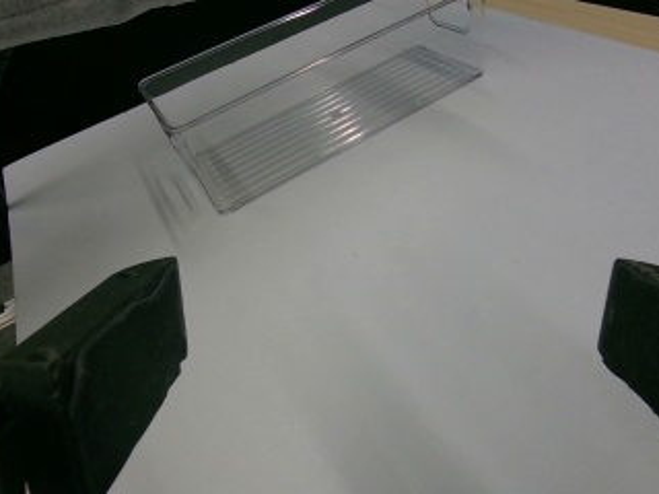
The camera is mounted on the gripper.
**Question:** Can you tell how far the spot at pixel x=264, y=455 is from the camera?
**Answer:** 198 mm

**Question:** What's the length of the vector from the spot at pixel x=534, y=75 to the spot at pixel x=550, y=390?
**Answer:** 271 mm

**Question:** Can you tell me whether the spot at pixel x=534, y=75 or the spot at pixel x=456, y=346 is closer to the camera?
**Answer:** The spot at pixel x=456, y=346

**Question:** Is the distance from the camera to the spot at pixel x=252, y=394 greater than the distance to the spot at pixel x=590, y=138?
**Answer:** No

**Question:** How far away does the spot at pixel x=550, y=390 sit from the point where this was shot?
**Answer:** 186 mm

